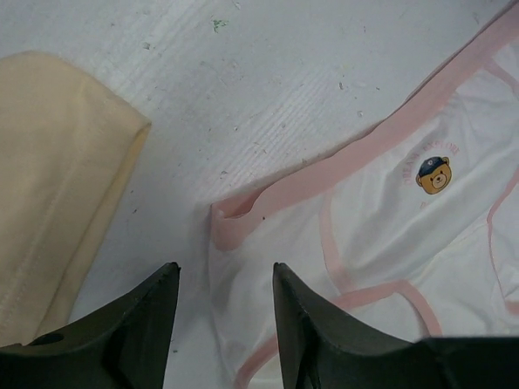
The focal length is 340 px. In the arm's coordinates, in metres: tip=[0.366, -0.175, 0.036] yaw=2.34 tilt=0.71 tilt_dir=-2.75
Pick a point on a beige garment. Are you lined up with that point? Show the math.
Beige garment: pixel (52, 143)
Going straight down, the gripper lands at: (213, 252)
Offset right in the image ≈ -0.066 m
Offset up in the image ≈ 0.053 m
Image right, in the arm's axes = (cos(yaw), sin(yaw)) = (cos(2.34), sin(2.34)) = (-0.696, 0.718)
Image up, in the arm's axes = (-sin(yaw), cos(yaw)) = (-0.718, -0.696)
Move = offset right × image right + offset up × image up = -0.066 × (-0.696, 0.718) + 0.053 × (-0.718, -0.696) = (0.008, -0.084) m
Target = tip + move = (0.366, -0.175) + (0.008, -0.084) = (0.374, -0.259) m
Distance to move = √(0.008² + (-0.084)²) = 0.084 m
Lined up (within 0.02 m)? 0.084 ≥ 0.02, so no
